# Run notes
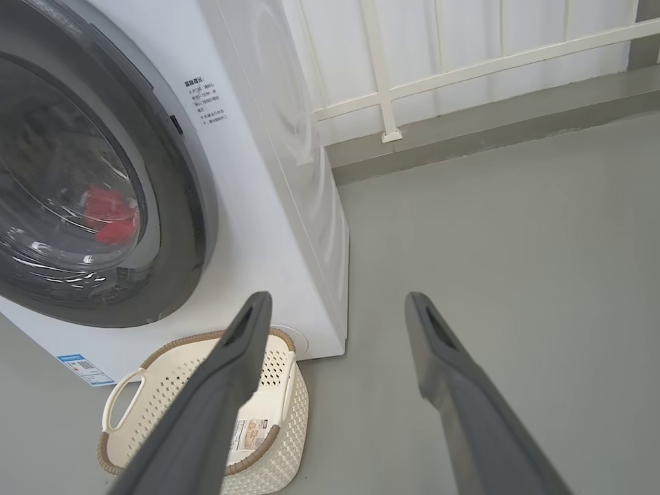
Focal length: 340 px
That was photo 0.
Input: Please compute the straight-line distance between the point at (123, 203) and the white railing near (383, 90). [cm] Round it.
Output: 98 cm
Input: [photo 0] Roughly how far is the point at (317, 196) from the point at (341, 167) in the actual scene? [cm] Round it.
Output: 65 cm
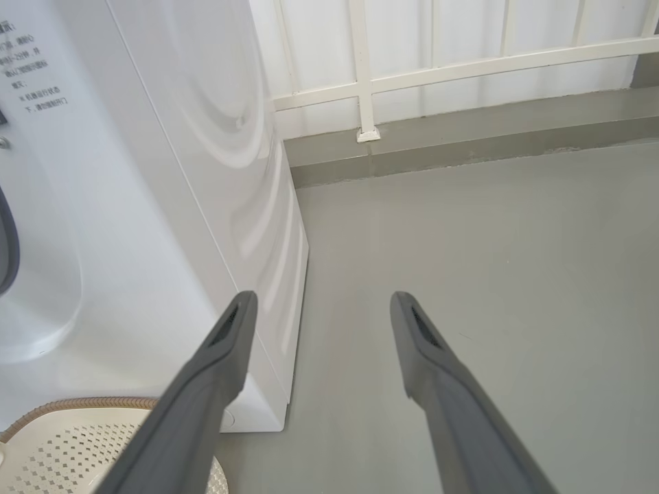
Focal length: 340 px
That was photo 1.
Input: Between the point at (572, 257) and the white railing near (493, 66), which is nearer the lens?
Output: The point at (572, 257)
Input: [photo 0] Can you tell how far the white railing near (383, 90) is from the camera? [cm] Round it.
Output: 124 cm
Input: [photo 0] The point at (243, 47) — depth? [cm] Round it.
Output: 41 cm
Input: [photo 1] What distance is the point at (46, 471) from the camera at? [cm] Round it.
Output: 40 cm
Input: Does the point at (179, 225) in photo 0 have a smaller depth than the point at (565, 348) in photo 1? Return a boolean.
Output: True
